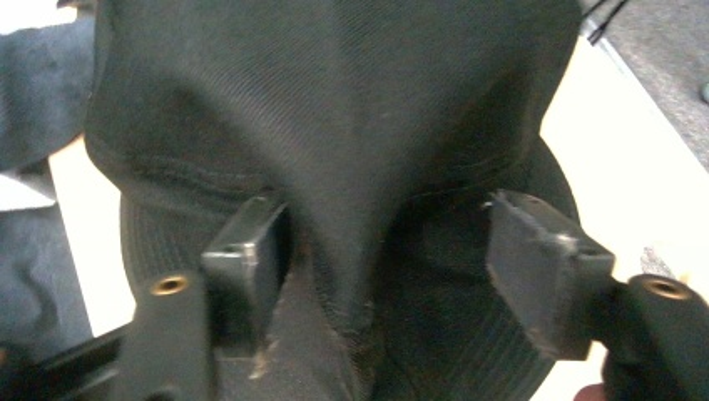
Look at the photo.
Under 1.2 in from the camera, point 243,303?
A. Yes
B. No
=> B.
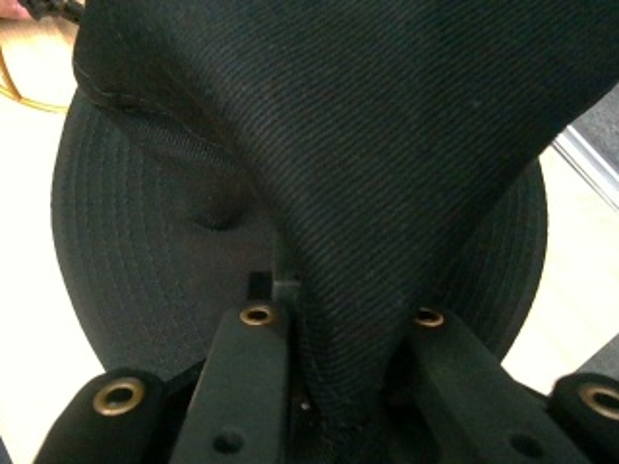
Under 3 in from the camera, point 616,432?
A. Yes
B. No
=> A.
